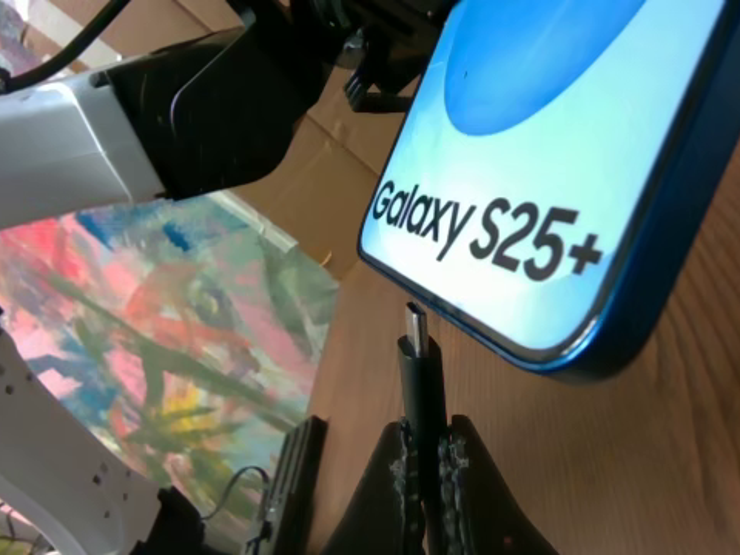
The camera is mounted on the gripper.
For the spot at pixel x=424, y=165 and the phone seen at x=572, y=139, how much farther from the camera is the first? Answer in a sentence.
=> The additional distance from the camera to the spot at pixel x=424, y=165, beyond the phone seen at x=572, y=139, is 3.7 cm.
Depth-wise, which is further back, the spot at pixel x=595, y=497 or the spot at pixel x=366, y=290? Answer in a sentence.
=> Comparing how far the spot at pixel x=595, y=497 and the spot at pixel x=366, y=290 are from the camera, the farther is the spot at pixel x=366, y=290.
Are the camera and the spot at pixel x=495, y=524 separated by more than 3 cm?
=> yes
